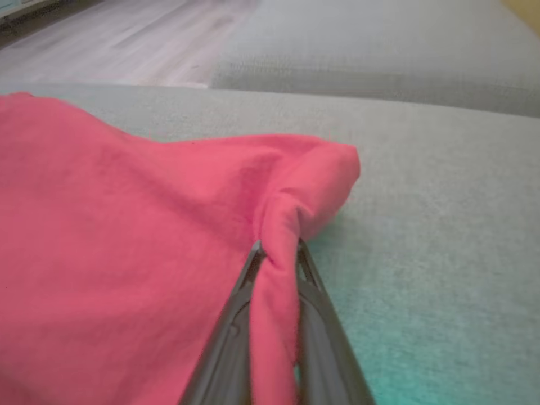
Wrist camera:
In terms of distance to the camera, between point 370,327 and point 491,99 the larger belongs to point 491,99.
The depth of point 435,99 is 14.7 inches.
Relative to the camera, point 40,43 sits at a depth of 64.7 inches.
